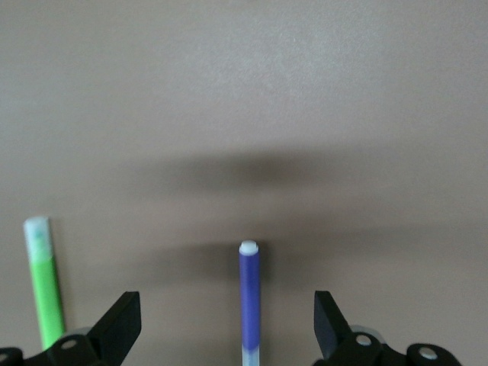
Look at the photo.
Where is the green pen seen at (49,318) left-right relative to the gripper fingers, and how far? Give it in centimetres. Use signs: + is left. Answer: 16.5
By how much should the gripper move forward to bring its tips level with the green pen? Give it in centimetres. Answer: 9.1
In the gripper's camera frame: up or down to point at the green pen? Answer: down
